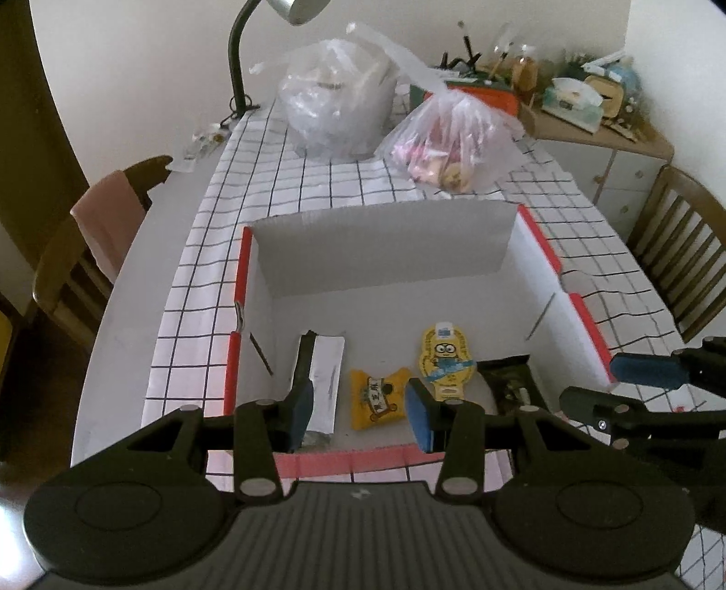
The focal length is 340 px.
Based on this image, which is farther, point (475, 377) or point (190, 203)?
point (190, 203)

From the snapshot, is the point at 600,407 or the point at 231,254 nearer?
the point at 600,407

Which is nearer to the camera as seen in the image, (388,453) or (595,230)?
(388,453)

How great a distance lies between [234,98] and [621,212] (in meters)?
1.146

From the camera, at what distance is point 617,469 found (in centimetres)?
5.3

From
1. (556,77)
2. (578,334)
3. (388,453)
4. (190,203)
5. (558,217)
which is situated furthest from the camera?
(556,77)

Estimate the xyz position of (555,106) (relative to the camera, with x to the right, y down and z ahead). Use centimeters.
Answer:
(50.6, -49.8, 69.7)

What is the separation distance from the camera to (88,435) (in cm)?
26.9

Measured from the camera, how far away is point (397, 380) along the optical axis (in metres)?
0.299

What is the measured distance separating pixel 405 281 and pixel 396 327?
62 mm

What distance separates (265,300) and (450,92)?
0.384 meters

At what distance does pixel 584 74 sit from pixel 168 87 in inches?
46.21

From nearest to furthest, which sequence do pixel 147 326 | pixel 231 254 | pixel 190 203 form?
pixel 147 326 < pixel 231 254 < pixel 190 203

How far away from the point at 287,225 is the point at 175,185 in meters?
0.416

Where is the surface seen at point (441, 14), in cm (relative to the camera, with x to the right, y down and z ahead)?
(21.0, -74.4, 66.7)

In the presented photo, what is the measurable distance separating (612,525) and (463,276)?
0.370 m

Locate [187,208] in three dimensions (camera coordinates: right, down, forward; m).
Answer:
(-0.296, -0.149, 0.515)

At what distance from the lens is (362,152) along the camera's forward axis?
56.8 cm

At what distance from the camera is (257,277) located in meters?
0.317

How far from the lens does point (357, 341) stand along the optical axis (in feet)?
1.136

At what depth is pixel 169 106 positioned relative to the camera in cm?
74.4

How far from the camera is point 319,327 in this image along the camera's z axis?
35.8 cm

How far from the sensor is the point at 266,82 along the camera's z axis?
751mm
